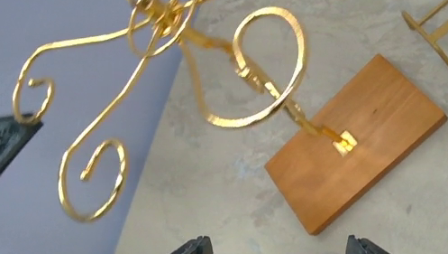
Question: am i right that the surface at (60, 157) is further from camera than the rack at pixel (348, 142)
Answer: yep

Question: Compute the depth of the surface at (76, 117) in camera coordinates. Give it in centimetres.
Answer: Close to 67.2 cm.

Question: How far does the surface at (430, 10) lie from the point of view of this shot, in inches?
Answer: It's roughly 18.5 in from the lens.

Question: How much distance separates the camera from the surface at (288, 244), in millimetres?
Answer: Its depth is about 501 mm.

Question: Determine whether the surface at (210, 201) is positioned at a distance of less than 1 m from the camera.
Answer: yep

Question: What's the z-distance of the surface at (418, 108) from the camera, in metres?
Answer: About 0.422 m from the camera.

